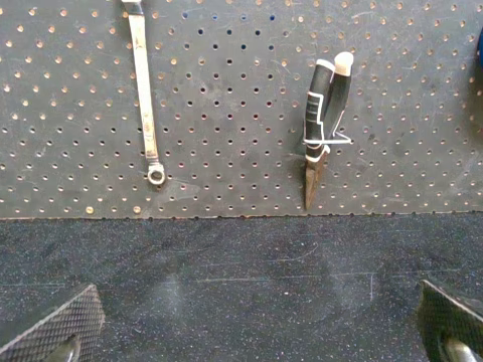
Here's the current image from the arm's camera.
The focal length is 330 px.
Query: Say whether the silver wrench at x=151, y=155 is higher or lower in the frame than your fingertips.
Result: higher
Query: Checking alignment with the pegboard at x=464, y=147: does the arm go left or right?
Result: right
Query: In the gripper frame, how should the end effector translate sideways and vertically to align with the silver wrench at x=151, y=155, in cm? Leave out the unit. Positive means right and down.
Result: (-11.9, 5.3)
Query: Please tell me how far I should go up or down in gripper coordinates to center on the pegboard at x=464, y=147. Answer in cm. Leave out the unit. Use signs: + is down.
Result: 5.3
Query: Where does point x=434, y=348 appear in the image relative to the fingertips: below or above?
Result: below
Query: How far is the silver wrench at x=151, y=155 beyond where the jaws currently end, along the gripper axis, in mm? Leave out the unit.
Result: 238
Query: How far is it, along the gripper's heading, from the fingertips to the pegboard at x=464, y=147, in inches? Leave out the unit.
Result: 11.2
